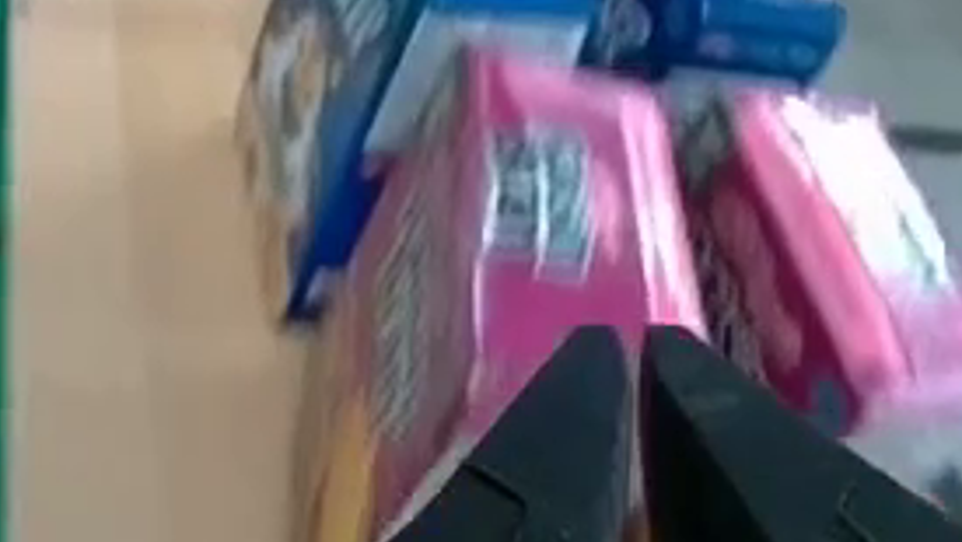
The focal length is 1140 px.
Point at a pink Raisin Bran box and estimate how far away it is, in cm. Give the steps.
Pixel: (851, 319)
Opposite edges: (718, 99), (941, 471)
Span in the image = sqrt((941 - 718)**2 + (471 - 99)**2) = 434 px
Real span ~ 8.1 cm
Depth = focal length * real span / span in the image = 1140 * 8.1 / 434 = 21.3 cm
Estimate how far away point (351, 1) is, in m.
0.244
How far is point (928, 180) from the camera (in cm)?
213.2
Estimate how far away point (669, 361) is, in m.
0.095
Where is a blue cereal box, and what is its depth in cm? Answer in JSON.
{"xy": [718, 8], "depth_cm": 24.3}
